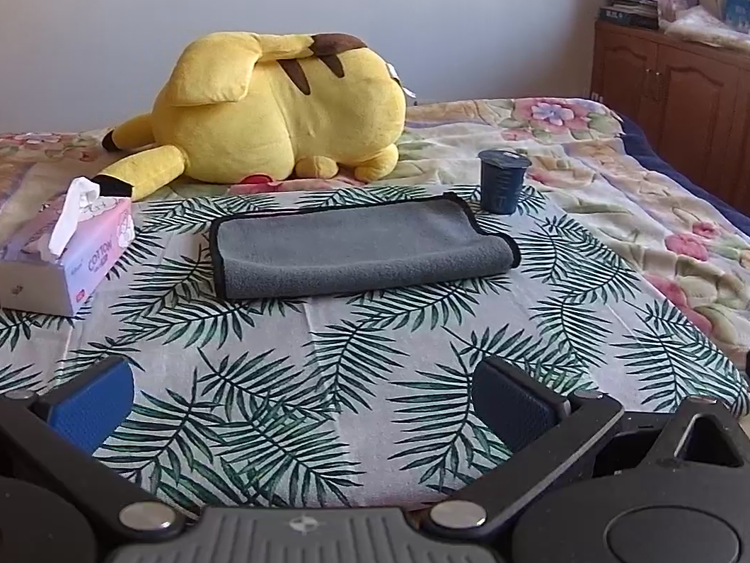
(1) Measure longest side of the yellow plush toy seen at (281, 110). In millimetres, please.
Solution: About 377 mm
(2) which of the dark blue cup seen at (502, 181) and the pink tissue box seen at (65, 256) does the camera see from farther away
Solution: The dark blue cup
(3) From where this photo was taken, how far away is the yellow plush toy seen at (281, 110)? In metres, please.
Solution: About 0.748 m
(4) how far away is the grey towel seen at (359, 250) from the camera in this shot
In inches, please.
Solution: About 20.4 in
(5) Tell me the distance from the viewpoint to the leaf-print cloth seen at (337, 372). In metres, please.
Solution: About 0.373 m
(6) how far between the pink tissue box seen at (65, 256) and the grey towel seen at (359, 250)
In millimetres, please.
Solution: About 277 mm
